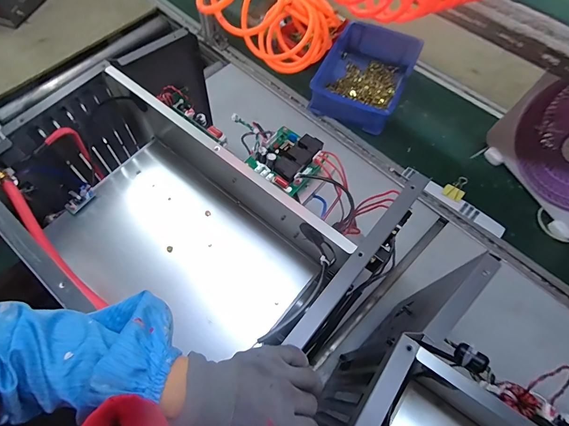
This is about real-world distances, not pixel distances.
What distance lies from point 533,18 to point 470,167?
0.433m

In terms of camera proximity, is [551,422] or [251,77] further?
[251,77]

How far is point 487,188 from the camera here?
0.849 metres

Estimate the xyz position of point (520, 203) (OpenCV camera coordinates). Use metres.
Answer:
(0.540, -0.021, 0.830)

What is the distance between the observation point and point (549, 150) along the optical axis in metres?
0.756

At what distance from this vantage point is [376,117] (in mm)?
842

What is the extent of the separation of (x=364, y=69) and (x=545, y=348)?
78.3 cm

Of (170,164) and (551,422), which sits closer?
(551,422)

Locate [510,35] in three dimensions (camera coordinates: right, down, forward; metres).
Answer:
(0.322, -0.256, 0.516)

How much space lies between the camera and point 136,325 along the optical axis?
0.978 ft

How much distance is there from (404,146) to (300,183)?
508mm

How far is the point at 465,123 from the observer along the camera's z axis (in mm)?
953

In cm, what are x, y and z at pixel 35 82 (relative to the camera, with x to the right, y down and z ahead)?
(-75.9, -39.8, 95.8)

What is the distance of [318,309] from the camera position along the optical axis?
0.381 metres

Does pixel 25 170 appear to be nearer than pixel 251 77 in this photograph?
Yes

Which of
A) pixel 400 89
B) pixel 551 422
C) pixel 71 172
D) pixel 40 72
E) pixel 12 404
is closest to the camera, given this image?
pixel 12 404

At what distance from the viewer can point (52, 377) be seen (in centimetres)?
27.4

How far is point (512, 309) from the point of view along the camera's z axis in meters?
0.682

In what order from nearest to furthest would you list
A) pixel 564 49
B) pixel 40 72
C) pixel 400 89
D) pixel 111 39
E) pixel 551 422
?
pixel 551 422, pixel 564 49, pixel 400 89, pixel 40 72, pixel 111 39

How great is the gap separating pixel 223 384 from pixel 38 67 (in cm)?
112.5

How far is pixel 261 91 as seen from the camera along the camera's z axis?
37.74 inches

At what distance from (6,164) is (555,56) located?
812 mm

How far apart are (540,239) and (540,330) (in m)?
0.237
